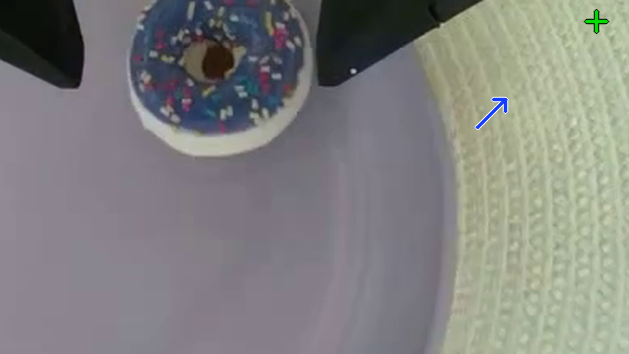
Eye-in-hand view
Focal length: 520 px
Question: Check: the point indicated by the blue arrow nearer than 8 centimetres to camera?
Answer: no

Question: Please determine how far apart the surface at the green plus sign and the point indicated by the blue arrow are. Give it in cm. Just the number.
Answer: 3.3

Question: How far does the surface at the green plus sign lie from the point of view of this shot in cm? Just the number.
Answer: 14.6

